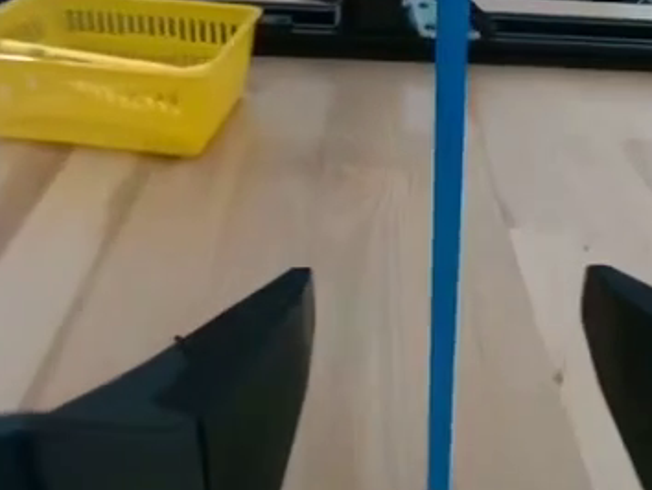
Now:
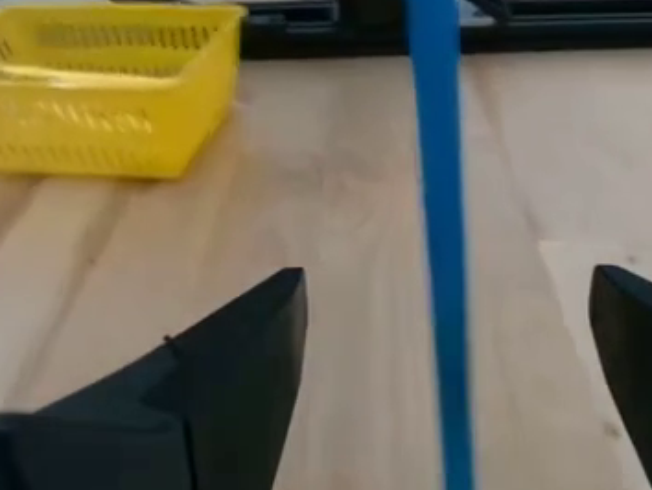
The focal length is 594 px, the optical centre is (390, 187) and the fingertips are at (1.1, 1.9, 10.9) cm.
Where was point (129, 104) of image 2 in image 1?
[160, 88]
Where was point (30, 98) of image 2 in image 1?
[70, 77]
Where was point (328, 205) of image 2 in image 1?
[330, 188]
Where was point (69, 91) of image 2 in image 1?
[106, 73]
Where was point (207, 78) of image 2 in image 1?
[228, 70]
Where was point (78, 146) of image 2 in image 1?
[109, 123]
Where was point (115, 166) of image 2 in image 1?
[140, 143]
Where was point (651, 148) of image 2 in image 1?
[612, 159]
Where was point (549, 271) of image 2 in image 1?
[518, 255]
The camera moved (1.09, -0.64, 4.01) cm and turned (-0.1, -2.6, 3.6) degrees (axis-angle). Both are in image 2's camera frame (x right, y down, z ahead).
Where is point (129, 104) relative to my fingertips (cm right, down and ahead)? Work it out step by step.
In image 1: (160, 88)
Lens distortion: small
Without the rotation = (160, 88) rotated by (0.1, 2.6, -3.6) degrees = (185, 102)
Parallax in x = 185 - 129 = 56 px
Pixels from centre = 185 - 390 = -205 px
Depth = (focal length * move right - pixels from centre * move ahead) / parallax = (594 * 1.09 - (-205) * 4.01) / 56 = (647.46 - (-822.05)) / 56 = 1469.51 / 56 = 26.2 cm
Right of the camera = (x - centre x) * depth / focal length = (129 - 390) * 26.2 / 594 = -11.5 cm
Down from the camera = (y - centre y) * depth / focal length = (104 - 187) * 26.2 / 594 = -3.7 cm
From the fingertips = (right, down, depth) - fingertips = (-11.5, -3.7, 26.2) - (1.1, 1.9, 10.9) = (-12.6, -5.6, 15.3) cm
If I closed now, would that point be between the fingertips? no
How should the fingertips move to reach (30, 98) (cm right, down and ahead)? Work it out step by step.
In image 1: (70, 77)
Lens distortion: small
Without the rotation = (70, 77) rotated by (0.1, 2.6, -3.6) degrees = (98, 97)
Parallax in x = 98 - 30 = 68 px
Pixels from centre = 98 - 390 = -292 px
Depth = (focal length * move right - pixels from centre * move ahead) / parallax = (594 * 1.09 - (-292) * 4.01) / 68 = (647.46 - (-1170.92)) / 68 = 1818.38 / 68 = 26.7 cm
Right of the camera ~ -16.3 cm
Down from the camera ~ -4.0 cm
From the fingertips = (right, down, depth) - fingertips = (-16.3, -4.0, 26.7) - (1.1, 1.9, 10.9) = (-17.4, -5.9, 15.8) cm
If I closed now, would that point be between the fingertips? no
